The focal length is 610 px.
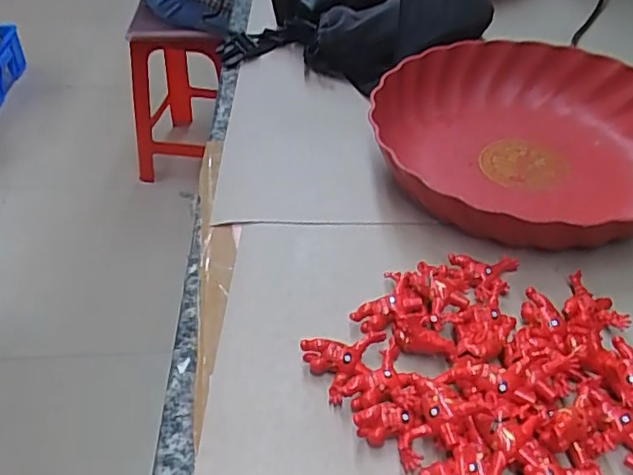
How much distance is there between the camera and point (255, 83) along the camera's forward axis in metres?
0.675

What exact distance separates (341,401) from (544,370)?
0.109 m

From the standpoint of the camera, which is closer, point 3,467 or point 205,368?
point 205,368

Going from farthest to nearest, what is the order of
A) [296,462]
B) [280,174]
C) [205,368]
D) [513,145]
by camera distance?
[280,174], [513,145], [205,368], [296,462]

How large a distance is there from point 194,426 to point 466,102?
1.311 ft

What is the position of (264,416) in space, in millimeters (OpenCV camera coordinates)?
(-28, 96, 320)

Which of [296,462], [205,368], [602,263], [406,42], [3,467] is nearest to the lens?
[296,462]

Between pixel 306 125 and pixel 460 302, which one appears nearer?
pixel 460 302

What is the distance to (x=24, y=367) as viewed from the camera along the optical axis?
133.8 cm

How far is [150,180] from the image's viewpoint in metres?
1.898

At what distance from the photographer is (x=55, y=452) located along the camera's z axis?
143.8cm

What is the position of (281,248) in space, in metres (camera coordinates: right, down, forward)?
(-0.024, 0.008, 0.424)

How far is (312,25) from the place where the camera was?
69.4cm

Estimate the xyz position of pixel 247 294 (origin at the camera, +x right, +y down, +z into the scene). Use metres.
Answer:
(-0.045, 0.037, 0.392)

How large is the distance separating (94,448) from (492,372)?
1374 millimetres

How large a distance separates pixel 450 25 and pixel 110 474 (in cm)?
132.4

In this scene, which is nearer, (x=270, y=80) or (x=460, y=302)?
(x=460, y=302)

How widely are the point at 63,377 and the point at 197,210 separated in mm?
1053

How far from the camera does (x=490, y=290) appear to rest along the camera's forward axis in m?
0.377

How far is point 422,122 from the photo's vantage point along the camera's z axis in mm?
546

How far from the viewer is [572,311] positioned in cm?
36.1

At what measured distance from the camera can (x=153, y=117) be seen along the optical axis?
208.2 centimetres

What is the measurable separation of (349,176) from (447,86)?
0.178 metres
